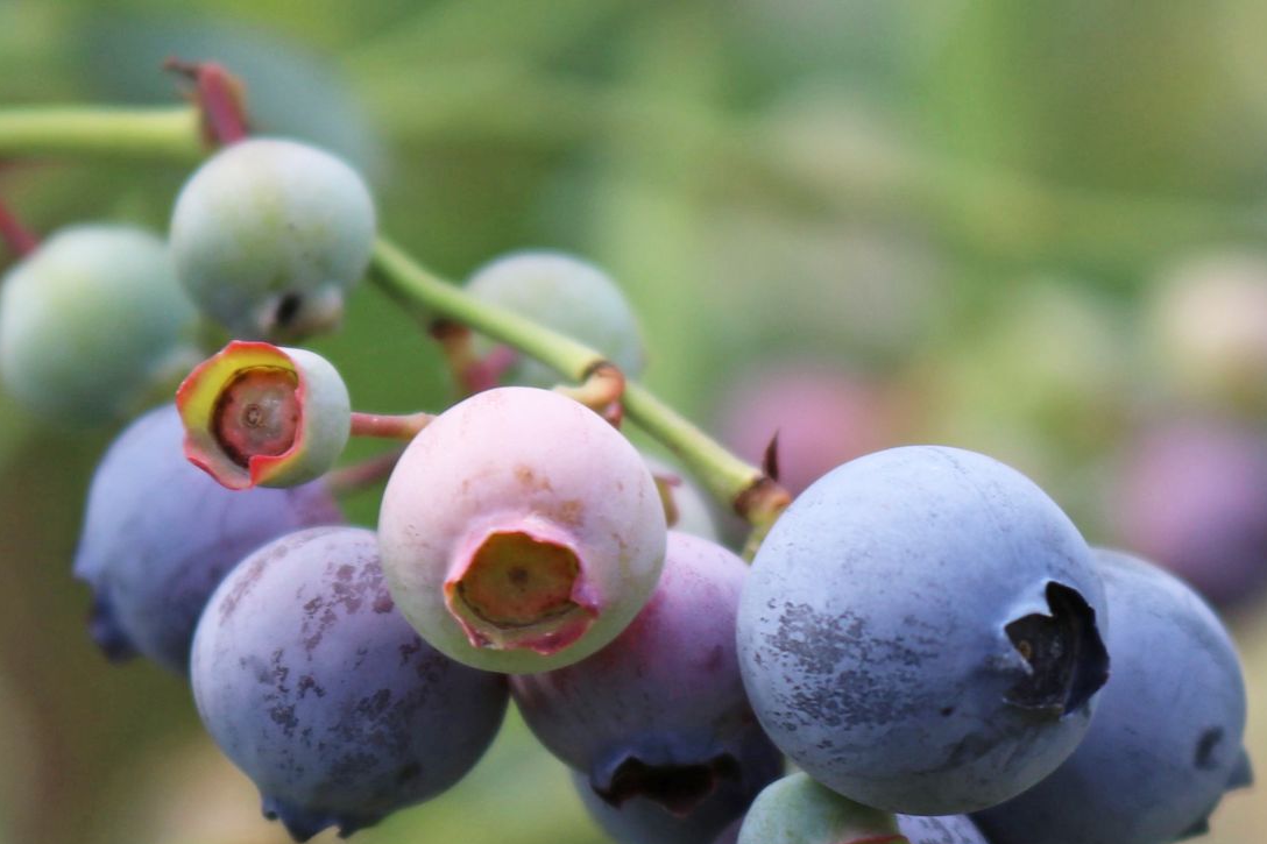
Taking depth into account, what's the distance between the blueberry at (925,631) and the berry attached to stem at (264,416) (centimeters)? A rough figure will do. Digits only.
3

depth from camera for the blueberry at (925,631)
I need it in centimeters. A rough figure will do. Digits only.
13

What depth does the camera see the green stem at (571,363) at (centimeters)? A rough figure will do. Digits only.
14

